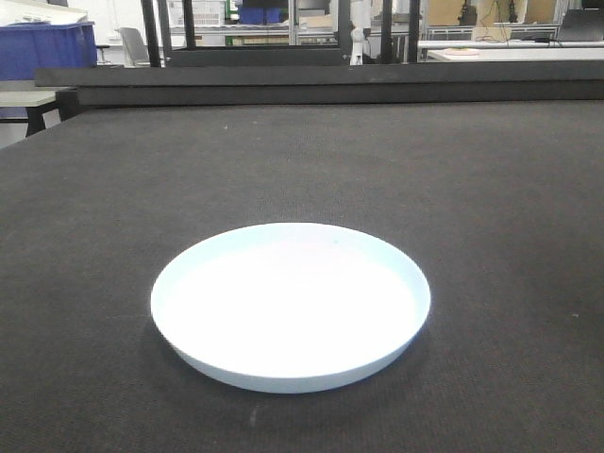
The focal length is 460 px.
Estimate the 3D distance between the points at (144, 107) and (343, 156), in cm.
57.8
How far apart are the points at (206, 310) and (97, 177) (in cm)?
36.9
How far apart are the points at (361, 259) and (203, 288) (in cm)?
12.7
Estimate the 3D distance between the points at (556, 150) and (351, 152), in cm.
29.0
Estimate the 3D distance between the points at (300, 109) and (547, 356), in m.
0.775
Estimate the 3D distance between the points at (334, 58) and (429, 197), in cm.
136.6
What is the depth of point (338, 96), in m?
1.006
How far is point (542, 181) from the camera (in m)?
0.549
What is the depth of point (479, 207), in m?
0.489
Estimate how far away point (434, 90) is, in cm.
98.7
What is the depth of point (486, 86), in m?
0.977
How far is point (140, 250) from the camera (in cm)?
40.7
